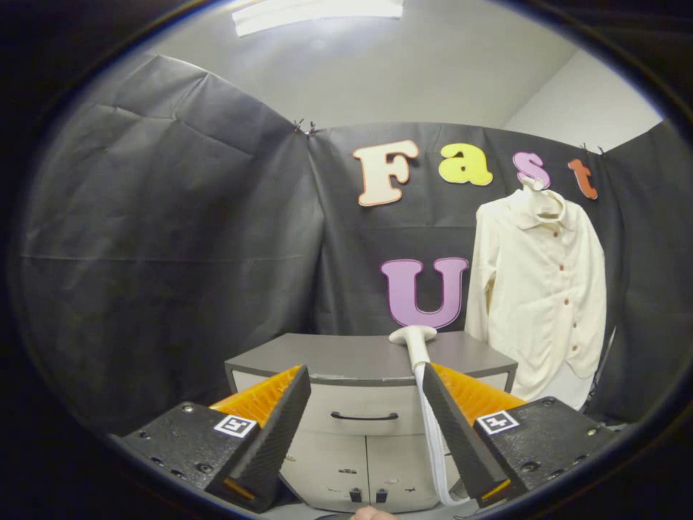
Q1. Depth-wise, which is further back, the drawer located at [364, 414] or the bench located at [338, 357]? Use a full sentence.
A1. Of the drawer located at [364, 414] and the bench located at [338, 357], the one farther from the camera is the bench.

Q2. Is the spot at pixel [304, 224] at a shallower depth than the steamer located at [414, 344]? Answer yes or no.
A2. no

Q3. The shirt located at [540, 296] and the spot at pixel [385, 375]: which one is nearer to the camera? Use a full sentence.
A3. Checking the shirt located at [540, 296] against the spot at pixel [385, 375], the one with less depth is the spot at pixel [385, 375].

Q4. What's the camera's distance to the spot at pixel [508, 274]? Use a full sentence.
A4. Along the camera's viewing axis, the spot at pixel [508, 274] is 43.9 cm out.

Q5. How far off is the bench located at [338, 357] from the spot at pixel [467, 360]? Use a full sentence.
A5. Measured in 3D, the distance from the spot at pixel [467, 360] to the bench located at [338, 357] is 24.3 cm.

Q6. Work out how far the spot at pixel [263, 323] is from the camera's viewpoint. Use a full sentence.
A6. From where the picture was taken, the spot at pixel [263, 323] is about 60.2 cm away.

